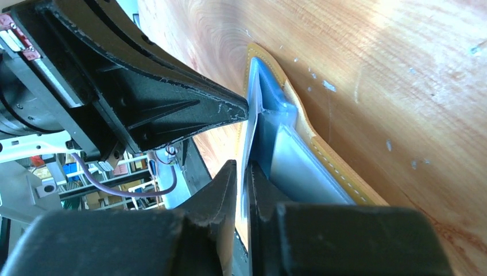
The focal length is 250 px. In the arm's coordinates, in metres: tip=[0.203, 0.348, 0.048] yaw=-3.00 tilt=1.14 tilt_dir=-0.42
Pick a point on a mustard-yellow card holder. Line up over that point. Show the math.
Mustard-yellow card holder: at (333, 163)
Where the gripper would land: (280, 153)
Offset right in the picture ≈ 0.057 m
Offset up in the picture ≈ 0.023 m (as if seen from straight overhead; perspective puts the point's pixel below the landing spot)
Picture right, in the arm's axes = (cos(yaw), sin(yaw)) = (cos(-3.00), sin(-3.00)) = (-0.990, -0.141)
Picture up, in the arm's axes = (-sin(yaw), cos(yaw)) = (0.141, -0.990)
Move = offset right × picture right + offset up × picture up = 0.057 × (-0.990, -0.141) + 0.023 × (0.141, -0.990) = (-0.053, -0.031) m
Target = tip + move = (0.203, 0.348) + (-0.053, -0.031) = (0.150, 0.317) m
Length of the move = √((-0.053)² + (-0.031)²) = 0.061 m
Lined up before moving (within 0.02 m)? 0.061 ≥ 0.02, so no
